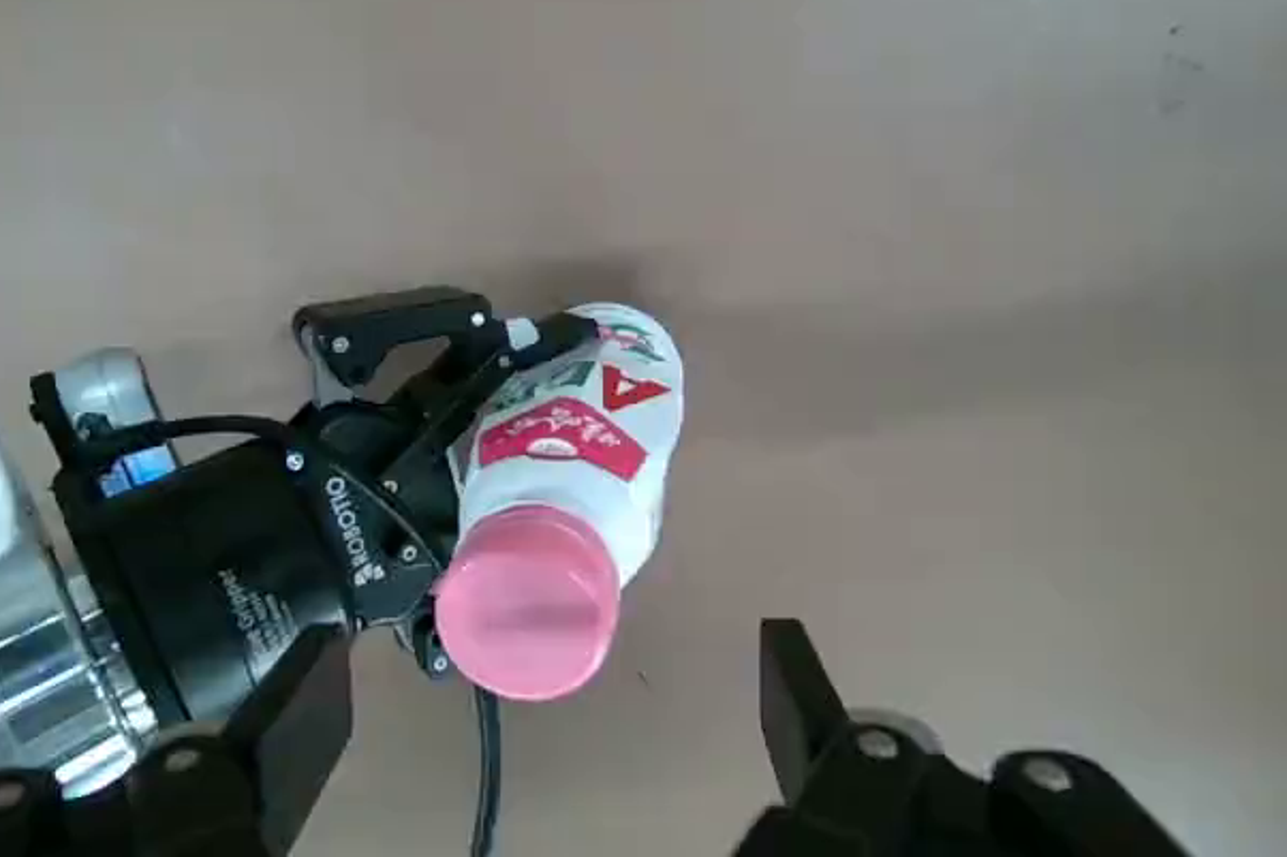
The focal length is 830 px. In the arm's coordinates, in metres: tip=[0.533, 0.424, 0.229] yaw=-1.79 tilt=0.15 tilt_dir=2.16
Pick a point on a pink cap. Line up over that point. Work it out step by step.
Pink cap: pixel (529, 605)
Where the gripper would land: (580, 570)
Error right in the picture ≈ -0.011 m
Error up in the picture ≈ -0.007 m
Picture right, in the arm's axes = (cos(yaw), sin(yaw)) = (cos(-1.79), sin(-1.79)) = (-0.217, -0.976)
Picture up, in the arm's axes = (-sin(yaw), cos(yaw)) = (0.976, -0.217)
Move = error right × picture right + error up × picture up = -0.011 × (-0.217, -0.976) + (-0.007) × (0.976, -0.217) = (-0.004, 0.012) m
New position = tip + move = (0.533, 0.424) + (-0.004, 0.012) = (0.529, 0.436) m
Distance to move = √((-0.004)² + 0.012²) = 0.013 m
Lined up before moving (within 0.02 m)? 0.013 < 0.02, so yes
